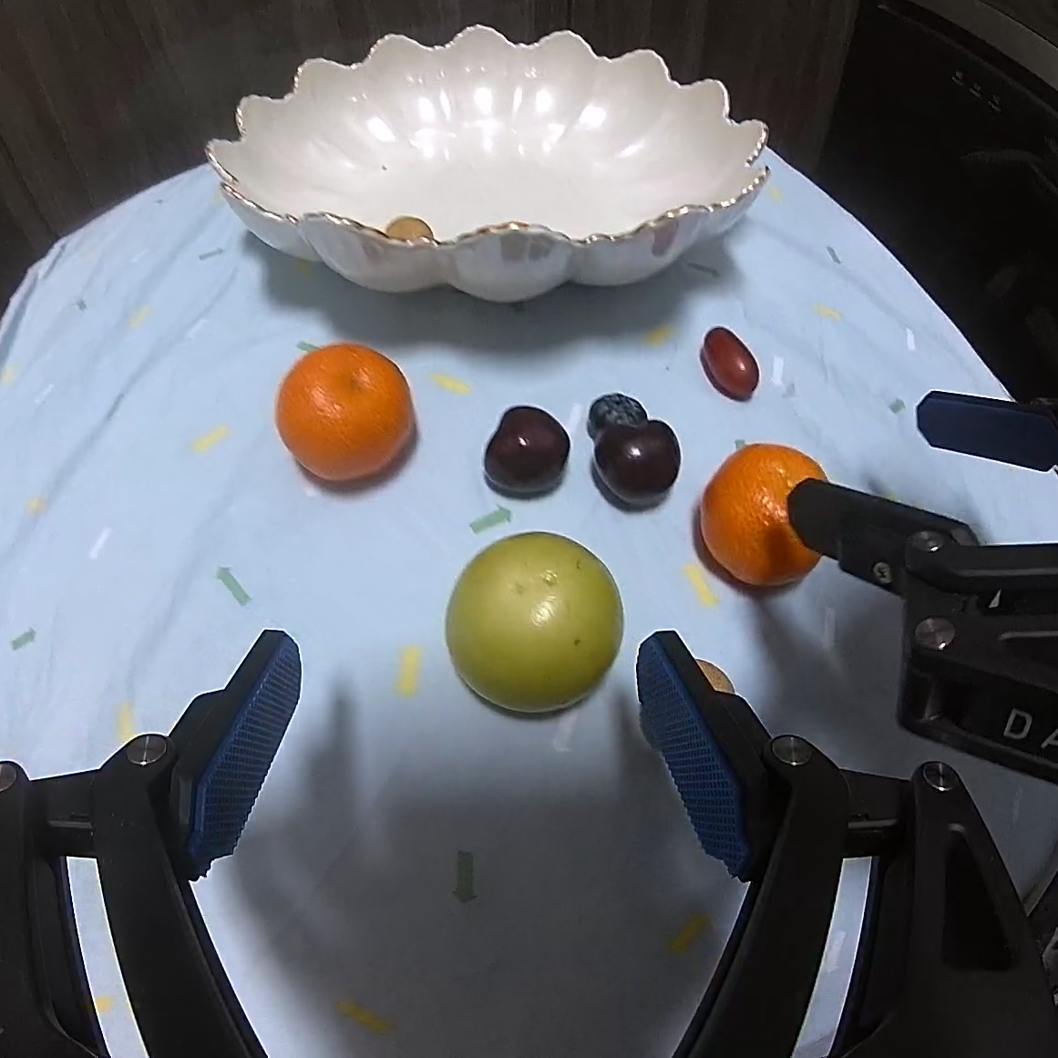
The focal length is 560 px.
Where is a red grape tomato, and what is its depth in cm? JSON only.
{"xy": [731, 364], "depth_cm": 19.9}
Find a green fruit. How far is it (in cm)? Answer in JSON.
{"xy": [532, 620], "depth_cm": 12.8}
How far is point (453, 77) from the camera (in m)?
0.307
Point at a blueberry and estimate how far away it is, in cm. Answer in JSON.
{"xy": [615, 412], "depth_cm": 19.0}
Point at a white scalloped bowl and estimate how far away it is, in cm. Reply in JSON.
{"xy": [712, 146], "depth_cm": 24.3}
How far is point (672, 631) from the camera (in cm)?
11.0
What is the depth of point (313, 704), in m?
0.156
